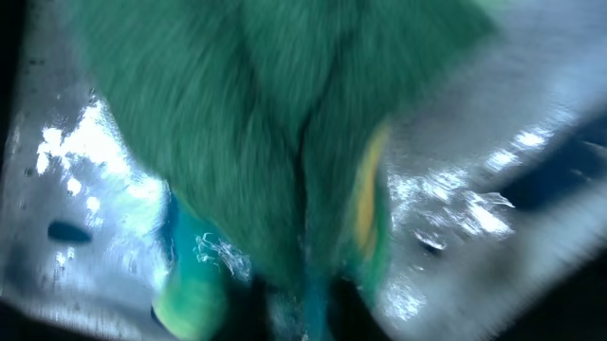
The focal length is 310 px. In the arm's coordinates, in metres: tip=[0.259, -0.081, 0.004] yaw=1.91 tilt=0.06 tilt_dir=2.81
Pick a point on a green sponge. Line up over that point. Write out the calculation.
Green sponge: pixel (256, 123)
Where the gripper would land: (300, 254)
Offset right in the image ≈ -0.012 m
Offset up in the image ≈ 0.048 m
Image right, in the arm's axes = (cos(yaw), sin(yaw)) = (cos(1.91), sin(1.91)) = (-0.333, 0.943)
Image up, in the arm's axes = (-sin(yaw), cos(yaw)) = (-0.943, -0.333)
Move = offset right * image right + offset up * image up = -0.012 * (-0.333, 0.943) + 0.048 * (-0.943, -0.333) = (-0.041, -0.027) m
New position = tip + move = (0.259, -0.081) + (-0.041, -0.027) = (0.218, -0.108) m
Distance to move = sqrt((-0.041)^2 + (-0.027)^2) = 0.049 m
Lined up before the move (within 0.02 m)? 0.049 >= 0.02, so no
